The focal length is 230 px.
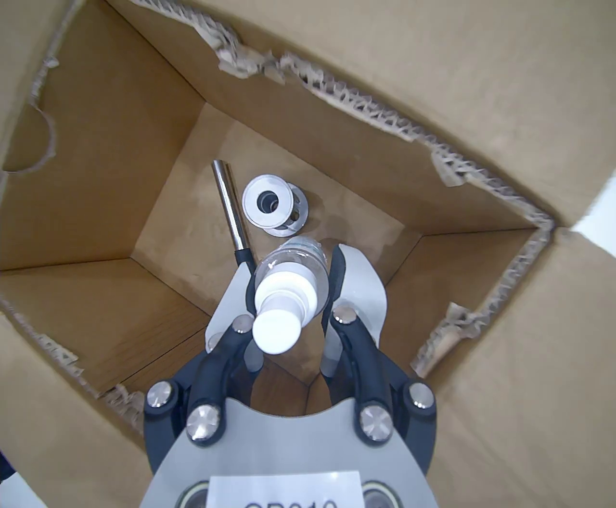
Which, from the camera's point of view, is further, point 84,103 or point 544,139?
point 84,103

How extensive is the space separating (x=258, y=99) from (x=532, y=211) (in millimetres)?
178

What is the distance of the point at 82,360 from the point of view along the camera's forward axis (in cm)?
16.6

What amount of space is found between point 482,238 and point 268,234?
0.204 m

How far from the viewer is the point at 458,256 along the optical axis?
0.157 metres

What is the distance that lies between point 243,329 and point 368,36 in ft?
0.433

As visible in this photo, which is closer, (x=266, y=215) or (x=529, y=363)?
(x=529, y=363)

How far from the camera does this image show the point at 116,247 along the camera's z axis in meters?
0.279

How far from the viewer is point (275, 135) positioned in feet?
0.761

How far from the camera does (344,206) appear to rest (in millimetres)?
261

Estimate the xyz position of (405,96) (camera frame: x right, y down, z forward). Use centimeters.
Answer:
(4.5, -6.6, 9.6)

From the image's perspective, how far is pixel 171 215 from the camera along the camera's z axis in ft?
0.955

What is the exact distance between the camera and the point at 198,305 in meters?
0.296

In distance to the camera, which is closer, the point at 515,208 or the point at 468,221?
the point at 515,208

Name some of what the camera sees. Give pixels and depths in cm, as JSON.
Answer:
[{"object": "cap", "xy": [273, 331], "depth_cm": 7.6}, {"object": "box", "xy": [143, 143], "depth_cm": 23.4}]

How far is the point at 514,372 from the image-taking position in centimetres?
9.8

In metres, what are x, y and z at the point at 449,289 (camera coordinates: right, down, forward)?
(0.094, 0.025, 0.143)

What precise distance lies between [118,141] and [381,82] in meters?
0.235
